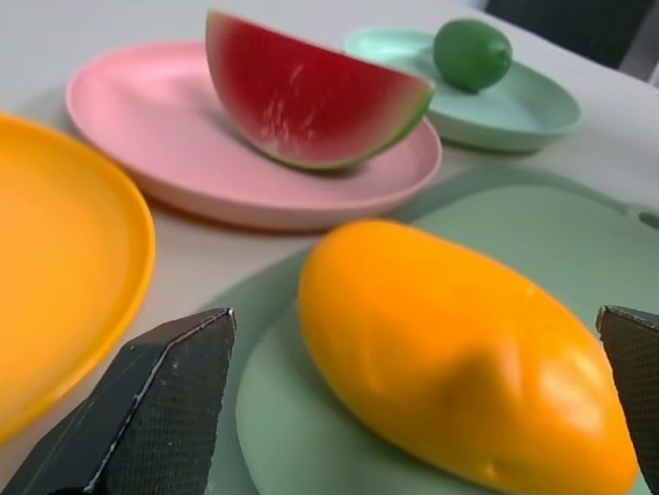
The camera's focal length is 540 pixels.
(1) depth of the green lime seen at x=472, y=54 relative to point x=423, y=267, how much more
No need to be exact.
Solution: Something like 254 millimeters.
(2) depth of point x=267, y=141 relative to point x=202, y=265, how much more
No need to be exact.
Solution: Something like 70 millimeters.
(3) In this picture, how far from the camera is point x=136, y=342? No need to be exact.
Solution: That's 79 millimeters.
